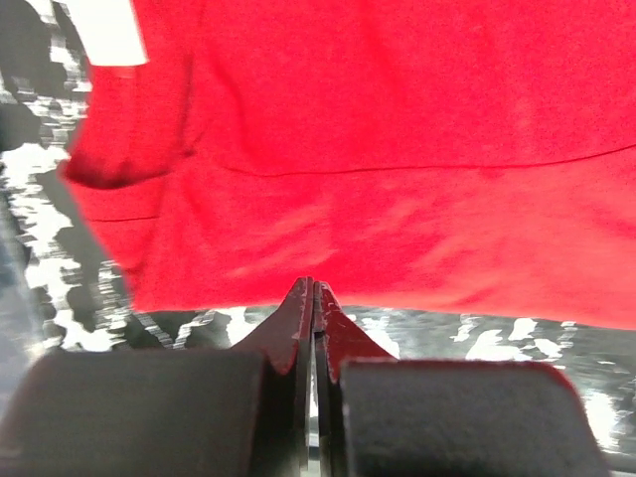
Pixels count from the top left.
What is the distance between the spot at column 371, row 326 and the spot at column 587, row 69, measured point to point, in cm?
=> ~15.1 centimetres
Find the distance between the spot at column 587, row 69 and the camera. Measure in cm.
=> ~14.6 centimetres
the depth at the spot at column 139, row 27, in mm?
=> ~153 millimetres
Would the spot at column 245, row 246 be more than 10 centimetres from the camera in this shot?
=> Yes
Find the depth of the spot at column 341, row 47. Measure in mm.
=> ~151 millimetres
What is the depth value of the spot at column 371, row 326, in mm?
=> ~214 millimetres
